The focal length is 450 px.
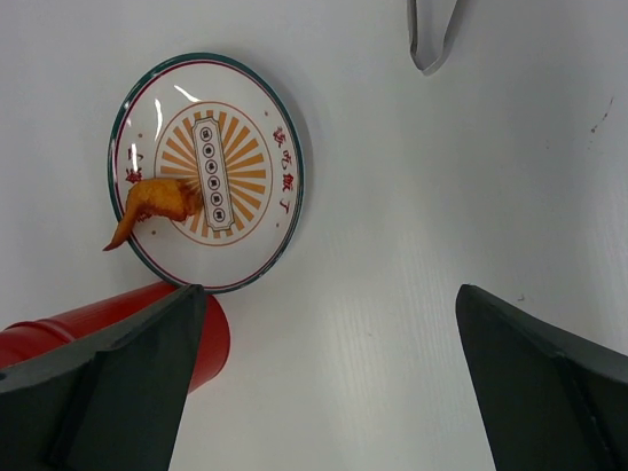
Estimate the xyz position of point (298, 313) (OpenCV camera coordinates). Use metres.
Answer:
(-0.013, 0.066, 0.383)

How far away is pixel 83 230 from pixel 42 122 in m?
0.121

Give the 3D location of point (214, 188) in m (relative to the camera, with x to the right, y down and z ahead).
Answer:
(-0.086, -0.041, 0.395)

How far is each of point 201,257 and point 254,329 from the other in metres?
0.081

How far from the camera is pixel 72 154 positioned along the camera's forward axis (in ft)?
1.526

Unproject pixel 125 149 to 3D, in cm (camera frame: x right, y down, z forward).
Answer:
(-17.2, -7.8, 41.5)

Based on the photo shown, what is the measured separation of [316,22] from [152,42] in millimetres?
160

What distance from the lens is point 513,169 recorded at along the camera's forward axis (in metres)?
0.298

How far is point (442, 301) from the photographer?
1.087ft

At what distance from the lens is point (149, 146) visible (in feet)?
1.361

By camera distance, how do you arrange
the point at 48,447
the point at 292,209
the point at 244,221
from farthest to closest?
1. the point at 244,221
2. the point at 292,209
3. the point at 48,447

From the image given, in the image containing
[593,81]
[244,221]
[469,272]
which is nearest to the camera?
[593,81]

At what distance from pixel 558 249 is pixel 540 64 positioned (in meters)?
0.122

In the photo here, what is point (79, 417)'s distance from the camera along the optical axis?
0.258 feet

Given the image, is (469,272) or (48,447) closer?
(48,447)

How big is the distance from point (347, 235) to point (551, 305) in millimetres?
155

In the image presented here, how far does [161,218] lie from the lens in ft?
1.384

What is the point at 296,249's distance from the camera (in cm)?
37.5

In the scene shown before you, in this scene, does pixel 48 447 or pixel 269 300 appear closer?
pixel 48 447

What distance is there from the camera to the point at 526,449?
0.095 metres

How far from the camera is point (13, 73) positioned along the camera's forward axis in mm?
485

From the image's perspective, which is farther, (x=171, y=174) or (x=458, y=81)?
(x=171, y=174)

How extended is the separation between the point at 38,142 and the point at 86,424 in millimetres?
492
